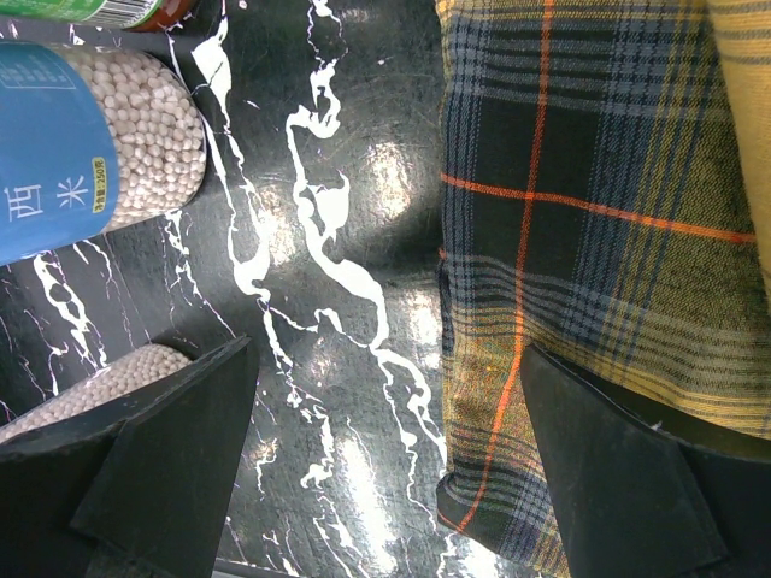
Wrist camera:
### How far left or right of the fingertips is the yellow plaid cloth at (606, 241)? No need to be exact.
That's 5 centimeters to the right.

